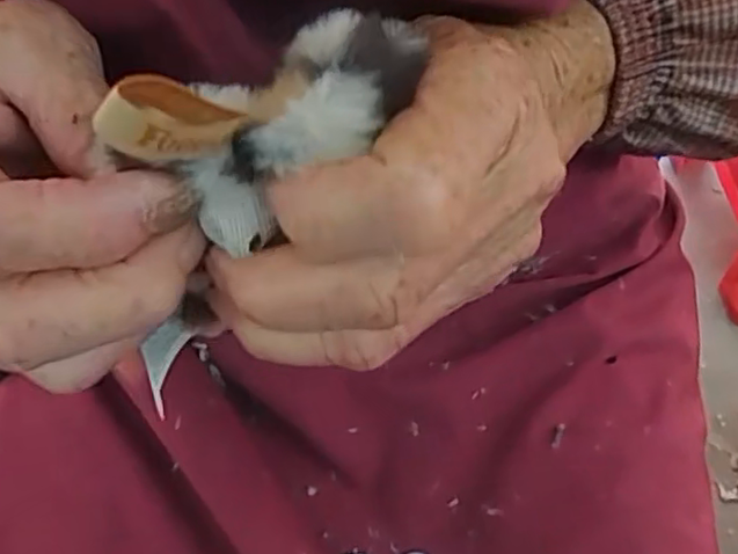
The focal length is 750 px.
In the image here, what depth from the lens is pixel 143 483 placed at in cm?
31.1

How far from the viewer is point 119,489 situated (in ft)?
1.012

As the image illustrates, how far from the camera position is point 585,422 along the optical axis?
321 millimetres

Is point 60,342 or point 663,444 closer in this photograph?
point 60,342

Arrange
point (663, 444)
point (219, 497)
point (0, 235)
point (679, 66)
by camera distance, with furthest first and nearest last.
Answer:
point (663, 444)
point (219, 497)
point (679, 66)
point (0, 235)

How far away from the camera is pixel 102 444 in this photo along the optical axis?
31.4 centimetres

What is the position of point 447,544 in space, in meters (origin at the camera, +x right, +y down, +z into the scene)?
(0.035, 0.117, 0.330)

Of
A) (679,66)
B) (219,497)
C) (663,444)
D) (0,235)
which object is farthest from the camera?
(663,444)

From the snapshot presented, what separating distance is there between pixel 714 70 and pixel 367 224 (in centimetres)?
17.9

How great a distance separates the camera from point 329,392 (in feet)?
1.118

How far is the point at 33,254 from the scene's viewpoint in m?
0.151

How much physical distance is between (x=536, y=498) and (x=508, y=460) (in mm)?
20

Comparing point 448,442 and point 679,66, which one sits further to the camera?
point 448,442

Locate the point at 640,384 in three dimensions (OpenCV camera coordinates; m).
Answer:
(0.123, 0.049, 0.332)

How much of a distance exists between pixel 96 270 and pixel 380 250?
64 mm

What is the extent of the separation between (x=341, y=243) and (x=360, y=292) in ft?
0.041

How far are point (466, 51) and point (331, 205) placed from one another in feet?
0.155

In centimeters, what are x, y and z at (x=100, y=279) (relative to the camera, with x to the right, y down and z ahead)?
(-5.6, 0.0, 16.2)

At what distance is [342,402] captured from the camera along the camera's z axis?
340mm

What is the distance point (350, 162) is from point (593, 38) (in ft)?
0.433

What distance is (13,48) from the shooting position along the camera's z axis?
0.593ft

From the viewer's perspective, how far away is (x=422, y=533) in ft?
1.101

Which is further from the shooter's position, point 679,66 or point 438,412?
point 438,412
